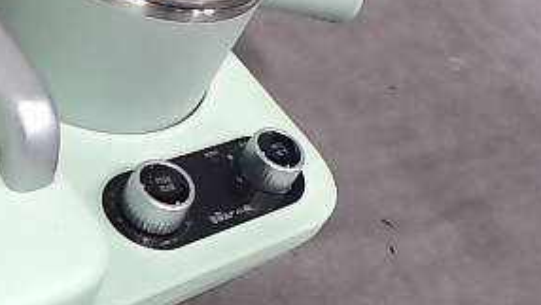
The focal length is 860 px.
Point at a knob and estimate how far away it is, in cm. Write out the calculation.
Position in the image: (157, 192)
Edge pixels: (140, 230), (173, 164)
Size in pixels = sqrt((173 - 140)^2 + (230 - 164)^2) = 74 px
Real size: about 3.8 cm
Depth = focal length * real size / size in pixels = 860 * 3.8 / 74 = 44.2 cm
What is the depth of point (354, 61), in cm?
70.4
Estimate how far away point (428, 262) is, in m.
0.579
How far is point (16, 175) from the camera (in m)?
0.355
